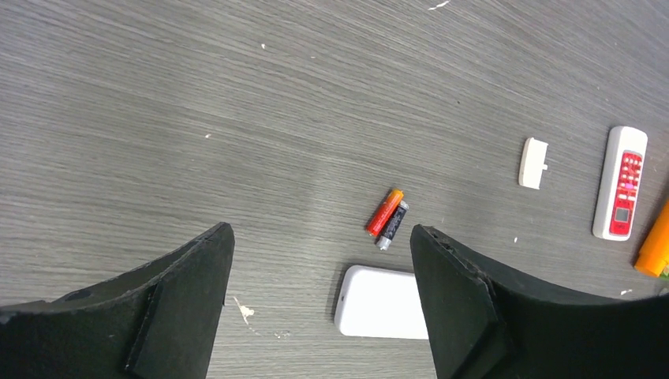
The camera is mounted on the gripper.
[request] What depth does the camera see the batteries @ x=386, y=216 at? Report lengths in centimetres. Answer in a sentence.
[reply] The distance from the camera to the batteries @ x=386, y=216 is 27.5 centimetres.
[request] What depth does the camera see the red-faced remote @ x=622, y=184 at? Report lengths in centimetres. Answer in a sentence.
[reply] The distance from the camera to the red-faced remote @ x=622, y=184 is 39.1 centimetres.
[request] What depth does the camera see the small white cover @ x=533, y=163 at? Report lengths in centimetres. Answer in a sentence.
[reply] The distance from the camera to the small white cover @ x=533, y=163 is 34.8 centimetres.
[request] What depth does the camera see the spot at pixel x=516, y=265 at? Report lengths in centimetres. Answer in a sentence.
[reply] The distance from the camera to the spot at pixel x=516, y=265 is 35.7 centimetres.
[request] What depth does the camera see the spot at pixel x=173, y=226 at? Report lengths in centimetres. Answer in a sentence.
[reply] The distance from the camera to the spot at pixel x=173, y=226 is 22.2 centimetres.
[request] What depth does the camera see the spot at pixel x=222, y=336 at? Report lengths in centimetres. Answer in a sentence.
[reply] The distance from the camera to the spot at pixel x=222, y=336 is 24.1 centimetres.
